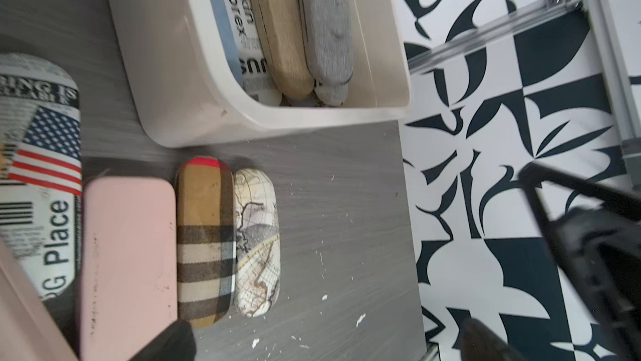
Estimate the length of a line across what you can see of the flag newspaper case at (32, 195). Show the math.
True span ≈ 16.1 cm
Edge pixels: (18, 53), (43, 298)
Apparent span = √((43 - 18)² + (298 - 53)²) = 246 px
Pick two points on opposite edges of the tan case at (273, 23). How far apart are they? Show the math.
True span ≈ 4.8 cm
Edge pixels: (256, 27), (300, 17)
Apparent span = √((300 - 256)² + (27 - 17)²) = 45 px
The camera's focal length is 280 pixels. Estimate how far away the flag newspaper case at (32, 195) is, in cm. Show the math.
Distance = focal length × true span / apparent span = 280 × 16.1 / 246 = 18.3 cm
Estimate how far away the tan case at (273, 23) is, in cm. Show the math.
Distance = focal length × true span / apparent span = 280 × 4.8 / 45 = 29.9 cm
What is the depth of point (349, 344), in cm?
48.3
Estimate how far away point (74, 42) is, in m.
0.245
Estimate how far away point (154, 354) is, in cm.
7.7
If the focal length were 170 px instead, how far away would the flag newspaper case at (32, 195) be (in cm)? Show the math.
Distance = focal length × true span / apparent span = 170 × 16.1 / 246 = 11.1 cm
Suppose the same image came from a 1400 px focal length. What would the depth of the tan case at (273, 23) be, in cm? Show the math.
Distance = focal length × true span / apparent span = 1400 × 4.8 / 45 = 149.3 cm
